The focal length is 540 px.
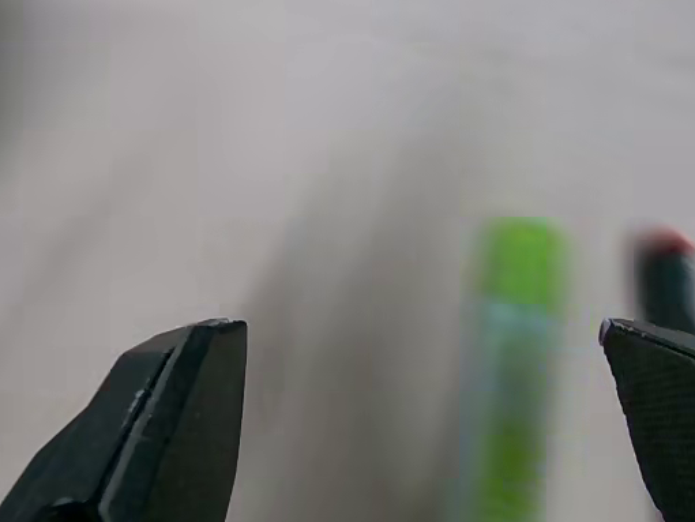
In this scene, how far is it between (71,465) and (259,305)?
0.114 meters

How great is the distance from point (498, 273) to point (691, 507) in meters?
0.118

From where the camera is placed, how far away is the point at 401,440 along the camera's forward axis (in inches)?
5.89

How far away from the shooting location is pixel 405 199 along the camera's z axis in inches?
7.90

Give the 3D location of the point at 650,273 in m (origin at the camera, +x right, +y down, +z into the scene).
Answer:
(0.110, 0.004, 0.190)

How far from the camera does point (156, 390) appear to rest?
2.62 inches

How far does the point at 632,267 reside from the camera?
19.0cm

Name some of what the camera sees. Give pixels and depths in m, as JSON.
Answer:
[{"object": "red marker", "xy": [665, 275], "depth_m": 0.190}, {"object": "highlighter", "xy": [508, 391], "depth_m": 0.160}]

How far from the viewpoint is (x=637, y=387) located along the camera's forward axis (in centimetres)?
8.6

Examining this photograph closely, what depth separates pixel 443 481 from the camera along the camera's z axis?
0.470 ft

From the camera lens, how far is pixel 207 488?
72mm

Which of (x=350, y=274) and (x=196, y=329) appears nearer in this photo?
(x=196, y=329)

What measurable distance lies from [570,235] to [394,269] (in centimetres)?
6.8

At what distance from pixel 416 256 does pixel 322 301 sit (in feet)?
0.123

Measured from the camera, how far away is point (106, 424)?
0.202 feet

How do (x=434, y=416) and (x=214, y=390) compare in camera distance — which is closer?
(x=214, y=390)

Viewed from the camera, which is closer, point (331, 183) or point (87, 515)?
point (87, 515)

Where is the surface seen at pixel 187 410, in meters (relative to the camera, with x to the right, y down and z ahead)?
(-0.020, 0.019, 0.068)
